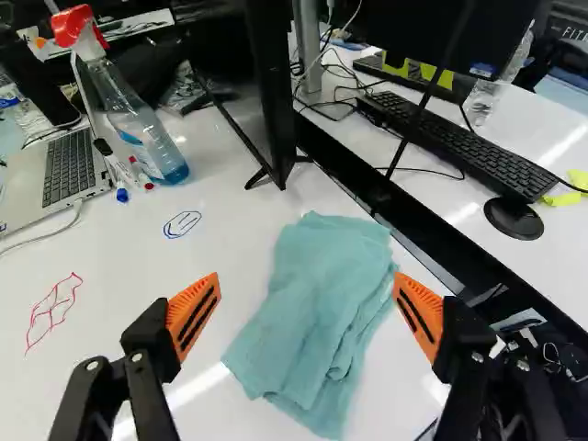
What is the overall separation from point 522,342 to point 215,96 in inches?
48.63

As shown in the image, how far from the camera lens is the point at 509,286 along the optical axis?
0.319 metres

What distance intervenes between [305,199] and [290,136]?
12.1 cm

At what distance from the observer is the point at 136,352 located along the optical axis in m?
0.103

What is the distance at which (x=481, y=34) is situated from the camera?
13.04 inches

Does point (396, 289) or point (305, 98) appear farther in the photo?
point (305, 98)

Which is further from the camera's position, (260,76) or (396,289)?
(260,76)

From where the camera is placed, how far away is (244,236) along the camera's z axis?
0.368m

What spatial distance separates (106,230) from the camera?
1.274 ft

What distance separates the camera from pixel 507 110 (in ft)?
1.826

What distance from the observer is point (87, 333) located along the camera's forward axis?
0.939ft

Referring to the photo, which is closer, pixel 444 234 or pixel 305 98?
pixel 444 234

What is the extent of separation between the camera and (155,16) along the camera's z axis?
119.9cm

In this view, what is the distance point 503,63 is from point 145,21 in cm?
173.1

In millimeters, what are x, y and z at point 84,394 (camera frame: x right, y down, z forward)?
(-90, 68, 87)

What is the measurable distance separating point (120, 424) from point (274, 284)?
0.221 m

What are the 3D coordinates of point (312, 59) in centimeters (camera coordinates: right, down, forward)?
(2.7, -44.2, 56.6)

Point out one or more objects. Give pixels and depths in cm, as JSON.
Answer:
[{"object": "black keyboard", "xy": [451, 138], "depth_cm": 45.4}, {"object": "table", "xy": [216, 256], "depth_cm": 34.7}]
